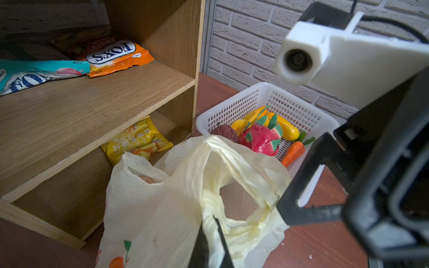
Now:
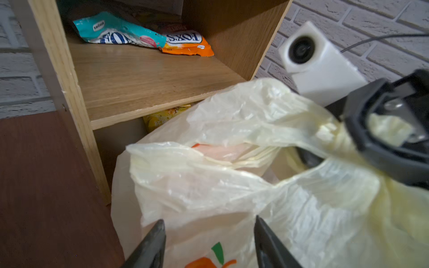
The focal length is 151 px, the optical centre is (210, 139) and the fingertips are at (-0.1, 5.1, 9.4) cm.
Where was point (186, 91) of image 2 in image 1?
[119, 117]
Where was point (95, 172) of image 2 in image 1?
[45, 233]
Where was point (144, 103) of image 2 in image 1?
[68, 151]
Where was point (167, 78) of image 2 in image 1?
[98, 109]
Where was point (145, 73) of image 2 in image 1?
[70, 112]
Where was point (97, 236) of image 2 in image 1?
out of view
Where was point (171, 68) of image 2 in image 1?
[103, 93]
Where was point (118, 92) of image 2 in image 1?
[36, 148]
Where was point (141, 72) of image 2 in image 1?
[65, 112]
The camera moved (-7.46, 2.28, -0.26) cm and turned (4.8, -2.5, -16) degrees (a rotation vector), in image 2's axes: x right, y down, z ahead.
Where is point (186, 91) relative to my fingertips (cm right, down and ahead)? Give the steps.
In image 1: (119, 117)
Lens distortion: small
Corrected for the turn = (119, 117) rotated by (-4.8, 2.5, 16) degrees = (136, 108)
Parallax in x = 136 - 186 = -50 px
Pixels from centre = 136 - 210 = -74 px
Depth = (focal length * move right - pixels from centre * move ahead) / parallax = (151 * (-7.46) - (-74) * (-0.26)) / (-50) = (-1126.46 - 19.24) / (-50) = -1145.7 / (-50) = 22.9 cm
Right of the camera: about -3.8 cm
Down from the camera: about -6.8 cm
Offset = (right, down, depth) - fingertips = (-3.8, -6.8, 22.9) - (-0.1, 5.1, 9.4) = (-3.7, -11.9, 13.5) cm
Is that point where the fingertips would close? no
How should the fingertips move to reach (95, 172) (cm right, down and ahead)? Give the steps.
In image 1: (45, 233)
Lens distortion: small
Corrected for the turn = (45, 233) rotated by (-4.8, 2.5, 16) degrees = (32, 197)
Parallax in x = 32 - 95 = -63 px
Pixels from centre = 32 - 210 = -178 px
Depth = (focal length * move right - pixels from centre * move ahead) / parallax = (151 * (-7.46) - (-178) * (-0.26)) / (-63) = (-1126.46 - 46.28) / (-63) = -1172.74 / (-63) = 18.6 cm
Right of the camera: about -14.2 cm
Down from the camera: about 3.8 cm
Offset = (right, down, depth) - fingertips = (-14.2, 3.8, 18.6) - (-0.1, 5.1, 9.4) = (-14.1, -1.3, 9.2) cm
Is that point where the fingertips would close? no
